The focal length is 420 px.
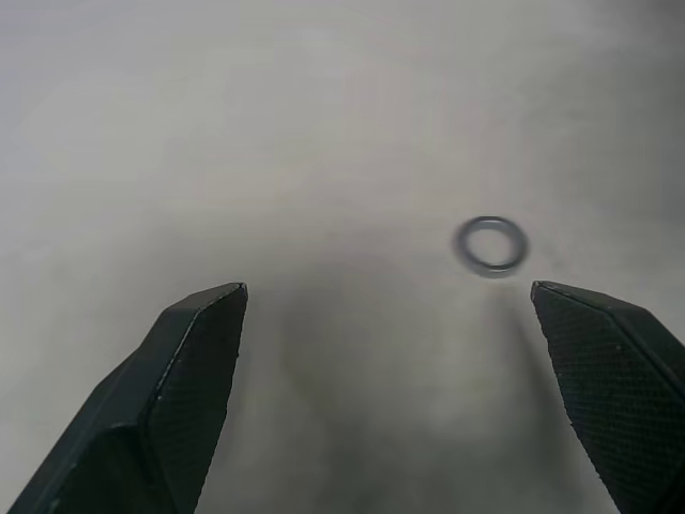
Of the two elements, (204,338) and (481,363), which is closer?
(204,338)

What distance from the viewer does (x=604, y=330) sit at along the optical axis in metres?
0.073

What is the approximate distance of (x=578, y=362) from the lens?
0.081 m

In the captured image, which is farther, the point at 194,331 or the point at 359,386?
the point at 359,386

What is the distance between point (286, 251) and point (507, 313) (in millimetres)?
67

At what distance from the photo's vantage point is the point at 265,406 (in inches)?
4.11

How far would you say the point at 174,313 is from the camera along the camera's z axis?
0.074 metres

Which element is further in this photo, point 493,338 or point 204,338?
point 493,338

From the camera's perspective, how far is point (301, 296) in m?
0.121

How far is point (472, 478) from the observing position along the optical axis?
0.308 feet

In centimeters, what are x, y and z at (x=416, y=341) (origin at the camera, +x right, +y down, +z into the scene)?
(2.0, 2.2, 11.4)

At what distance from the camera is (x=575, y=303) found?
8.2cm

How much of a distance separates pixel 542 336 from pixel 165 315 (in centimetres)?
9.3

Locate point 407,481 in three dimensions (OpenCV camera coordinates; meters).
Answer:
(0.015, 0.050, 0.095)

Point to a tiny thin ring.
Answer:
(491, 244)

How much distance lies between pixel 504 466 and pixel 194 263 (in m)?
0.099

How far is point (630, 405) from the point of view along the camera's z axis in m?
0.066

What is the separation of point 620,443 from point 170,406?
0.072m
